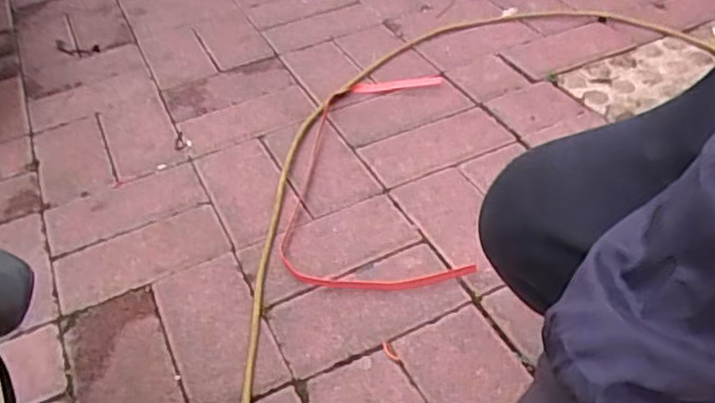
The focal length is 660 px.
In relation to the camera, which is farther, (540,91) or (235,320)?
(540,91)

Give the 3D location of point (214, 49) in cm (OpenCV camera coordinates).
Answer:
(-23.5, -24.9, 108.5)

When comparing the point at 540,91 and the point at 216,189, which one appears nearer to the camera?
the point at 216,189

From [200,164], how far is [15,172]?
25.3 cm

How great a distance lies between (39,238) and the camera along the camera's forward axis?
0.80 metres

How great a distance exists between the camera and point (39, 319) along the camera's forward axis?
702 mm

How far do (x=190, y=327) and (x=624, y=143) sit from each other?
0.46 m

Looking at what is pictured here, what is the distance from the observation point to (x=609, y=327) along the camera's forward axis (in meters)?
0.28

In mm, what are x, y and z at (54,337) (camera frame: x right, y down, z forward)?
(-314, 141, 686)

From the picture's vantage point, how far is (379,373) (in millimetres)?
627

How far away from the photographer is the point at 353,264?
72.3 cm

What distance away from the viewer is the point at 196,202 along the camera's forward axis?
0.82 m

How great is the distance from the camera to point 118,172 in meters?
0.87

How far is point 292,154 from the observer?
0.86 metres

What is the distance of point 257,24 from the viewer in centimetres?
113.5

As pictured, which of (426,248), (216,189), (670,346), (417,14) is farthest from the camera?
(417,14)

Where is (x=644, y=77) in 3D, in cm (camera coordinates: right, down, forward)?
(41.4, -17.9, 95.4)

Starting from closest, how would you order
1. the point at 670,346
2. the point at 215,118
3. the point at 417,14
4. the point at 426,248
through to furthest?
the point at 670,346 < the point at 426,248 < the point at 215,118 < the point at 417,14

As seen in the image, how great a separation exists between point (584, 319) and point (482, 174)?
0.54 metres

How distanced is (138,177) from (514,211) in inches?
22.65

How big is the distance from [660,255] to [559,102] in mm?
674

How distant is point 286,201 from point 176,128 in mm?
234

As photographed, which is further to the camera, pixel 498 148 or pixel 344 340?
pixel 498 148
